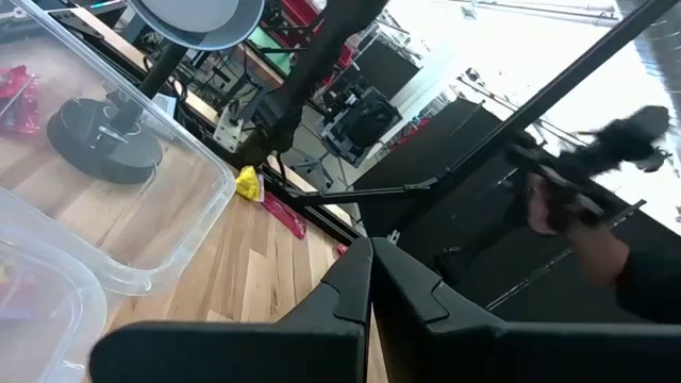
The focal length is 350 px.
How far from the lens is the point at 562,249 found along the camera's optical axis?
211.4cm

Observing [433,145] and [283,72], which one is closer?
[283,72]

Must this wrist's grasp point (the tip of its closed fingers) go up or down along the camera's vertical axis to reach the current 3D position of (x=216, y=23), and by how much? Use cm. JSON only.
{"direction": "up", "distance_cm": 17.0}

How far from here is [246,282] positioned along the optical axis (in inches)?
18.77

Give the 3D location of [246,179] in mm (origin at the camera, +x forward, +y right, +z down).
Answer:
(634, -177, -28)

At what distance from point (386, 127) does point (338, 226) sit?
262.5 centimetres

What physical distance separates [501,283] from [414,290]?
2.473 m

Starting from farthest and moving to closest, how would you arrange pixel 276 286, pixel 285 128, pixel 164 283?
pixel 285 128, pixel 276 286, pixel 164 283

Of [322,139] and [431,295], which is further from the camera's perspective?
[322,139]

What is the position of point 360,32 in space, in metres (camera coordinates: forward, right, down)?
(0.570, 0.029, -0.269)

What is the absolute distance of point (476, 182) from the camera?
2.919 meters

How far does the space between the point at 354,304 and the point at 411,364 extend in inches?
0.66

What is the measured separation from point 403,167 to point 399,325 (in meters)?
3.576

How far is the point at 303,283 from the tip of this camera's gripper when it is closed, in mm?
499

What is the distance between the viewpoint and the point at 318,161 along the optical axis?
370.5 centimetres

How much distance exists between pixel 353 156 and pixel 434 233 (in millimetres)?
1121

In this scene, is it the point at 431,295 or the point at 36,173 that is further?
the point at 36,173

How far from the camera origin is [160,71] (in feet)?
1.535

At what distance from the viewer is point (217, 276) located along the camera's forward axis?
44.4 centimetres

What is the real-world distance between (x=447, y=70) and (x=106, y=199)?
489.0 cm

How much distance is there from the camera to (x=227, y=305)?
0.422 meters

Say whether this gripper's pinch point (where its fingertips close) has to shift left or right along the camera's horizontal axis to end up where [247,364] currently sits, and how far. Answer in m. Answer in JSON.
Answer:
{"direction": "left", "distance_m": 0.020}

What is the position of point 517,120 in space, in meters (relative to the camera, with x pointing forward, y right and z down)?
(0.719, 0.367, -0.155)

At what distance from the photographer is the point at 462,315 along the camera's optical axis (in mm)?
60

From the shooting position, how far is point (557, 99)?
0.701 m

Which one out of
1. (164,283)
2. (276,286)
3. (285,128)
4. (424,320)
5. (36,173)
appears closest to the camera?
(424,320)

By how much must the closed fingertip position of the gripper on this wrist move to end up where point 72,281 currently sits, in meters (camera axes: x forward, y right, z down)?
(0.055, -0.141, 0.023)
